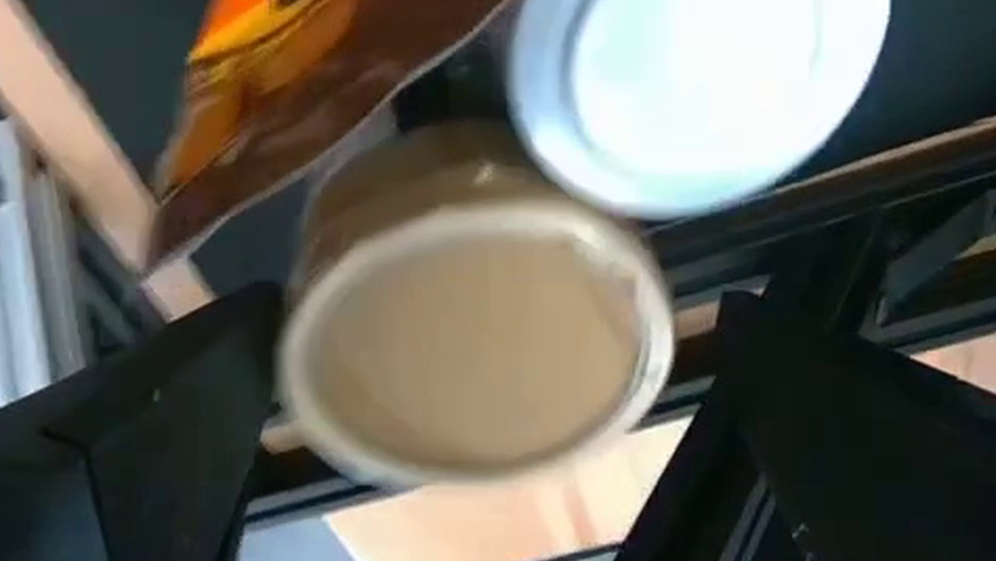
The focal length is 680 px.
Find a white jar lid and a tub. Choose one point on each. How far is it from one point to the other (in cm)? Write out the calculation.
White jar lid: at (704, 13), depth ≈ 8.3 cm
Tub: at (471, 337), depth ≈ 10.7 cm
Gap in the image plane ≈ 5.2 cm
Depth gap = 10.7 − 8.3 = 2.4 cm
Distance = √(gap in the image plane² + depth gap²) = √(5.2² + 2.4²) = 5.7 cm
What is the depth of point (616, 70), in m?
0.09
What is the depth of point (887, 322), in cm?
24.0
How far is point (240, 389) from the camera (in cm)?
8.8
